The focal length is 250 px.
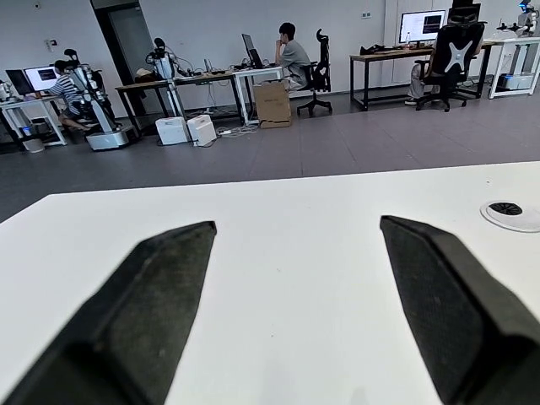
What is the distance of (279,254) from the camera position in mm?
289

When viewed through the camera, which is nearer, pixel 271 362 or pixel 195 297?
pixel 195 297

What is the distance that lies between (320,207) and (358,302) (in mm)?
162

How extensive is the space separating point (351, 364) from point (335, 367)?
1.1cm

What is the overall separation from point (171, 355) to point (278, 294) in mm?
181

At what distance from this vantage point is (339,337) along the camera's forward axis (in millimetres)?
199

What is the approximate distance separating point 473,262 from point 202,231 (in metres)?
0.079

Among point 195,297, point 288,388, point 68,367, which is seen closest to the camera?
point 68,367

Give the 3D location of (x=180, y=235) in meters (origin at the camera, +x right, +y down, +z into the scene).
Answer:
(-0.030, 0.006, 0.077)

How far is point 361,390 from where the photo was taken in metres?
0.167

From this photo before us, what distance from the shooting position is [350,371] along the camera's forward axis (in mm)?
178

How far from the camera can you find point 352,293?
0.233 metres

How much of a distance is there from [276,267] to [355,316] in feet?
0.310

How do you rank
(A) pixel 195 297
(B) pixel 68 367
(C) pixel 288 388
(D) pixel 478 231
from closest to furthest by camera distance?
(B) pixel 68 367 → (A) pixel 195 297 → (C) pixel 288 388 → (D) pixel 478 231

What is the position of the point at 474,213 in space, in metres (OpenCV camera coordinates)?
(0.230, -0.003, 0.303)

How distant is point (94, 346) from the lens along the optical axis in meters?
0.048

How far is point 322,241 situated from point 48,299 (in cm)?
31.3

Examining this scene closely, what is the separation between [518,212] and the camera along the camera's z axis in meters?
0.297

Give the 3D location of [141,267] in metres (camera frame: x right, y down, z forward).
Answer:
(-0.033, 0.012, 0.061)

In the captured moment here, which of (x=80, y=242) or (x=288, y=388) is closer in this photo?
(x=288, y=388)

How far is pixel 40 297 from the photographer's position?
0.286 meters

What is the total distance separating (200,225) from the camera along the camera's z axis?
0.092 meters
